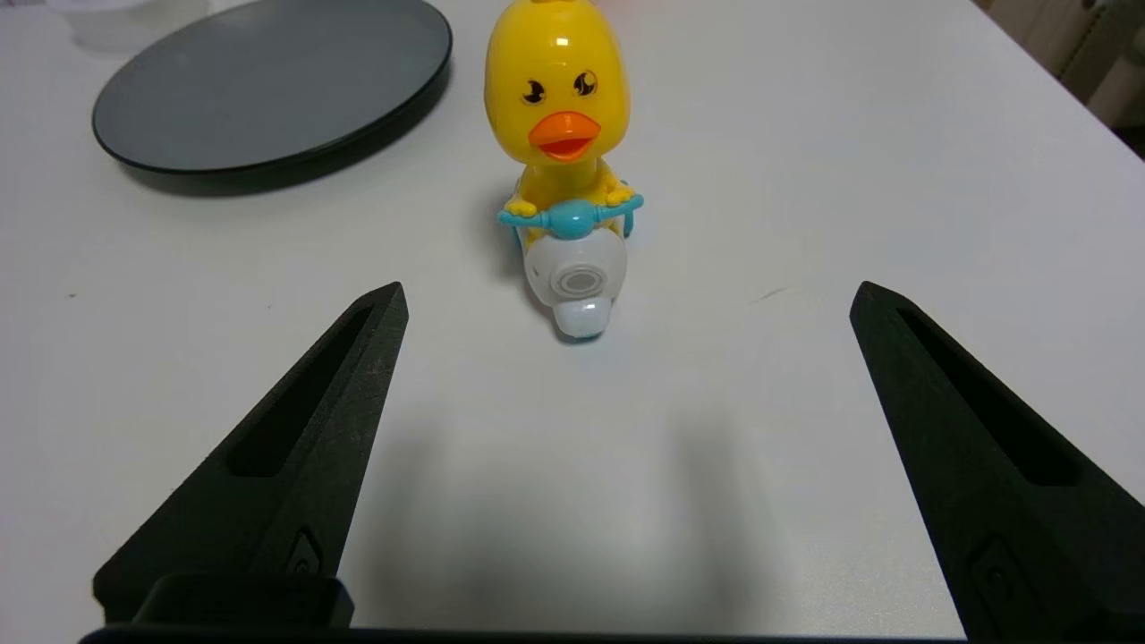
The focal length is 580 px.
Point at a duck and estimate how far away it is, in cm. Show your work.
Location: (558, 108)
Edge pixels: (487, 113), (628, 94)
Span in pixels = √((628 − 487)² + (113 − 94)²) = 142 px
Real span ≈ 4.7 cm
Distance = focal length × real span ÷ span in pixels = 580 × 4.7 ÷ 142 = 19.2 cm
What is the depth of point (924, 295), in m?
0.244
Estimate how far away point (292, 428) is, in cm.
8.8
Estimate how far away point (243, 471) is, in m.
0.080
